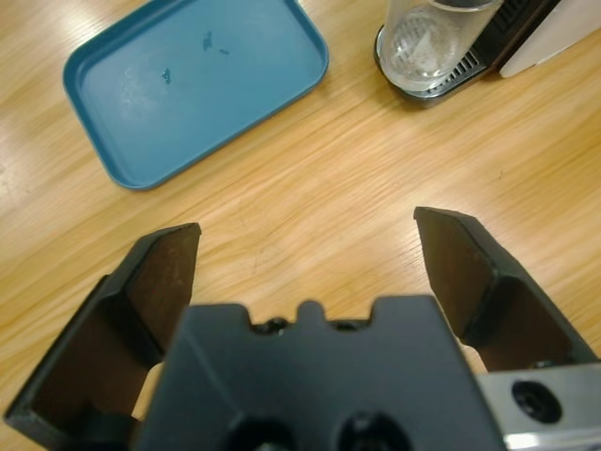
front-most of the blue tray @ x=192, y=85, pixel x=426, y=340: pixel x=426, y=340
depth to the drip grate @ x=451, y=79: 237 mm
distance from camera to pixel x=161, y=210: 266 mm
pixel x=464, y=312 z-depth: 87 mm
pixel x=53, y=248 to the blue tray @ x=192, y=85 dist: 210 mm
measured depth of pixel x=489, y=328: 81 mm
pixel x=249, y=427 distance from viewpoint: 41 mm
